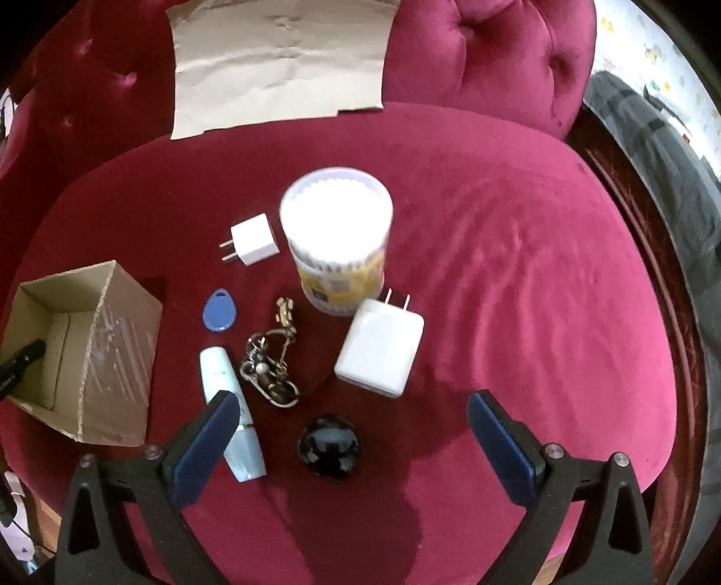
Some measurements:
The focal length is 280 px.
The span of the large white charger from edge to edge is 0.042 m.
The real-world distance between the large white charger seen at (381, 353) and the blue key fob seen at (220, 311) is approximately 0.122 m.
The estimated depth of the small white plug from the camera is 0.187 m.
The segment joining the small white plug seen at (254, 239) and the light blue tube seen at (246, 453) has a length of 0.144 m.
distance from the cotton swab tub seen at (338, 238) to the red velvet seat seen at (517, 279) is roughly 0.170 m
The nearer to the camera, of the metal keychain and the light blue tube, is the light blue tube.
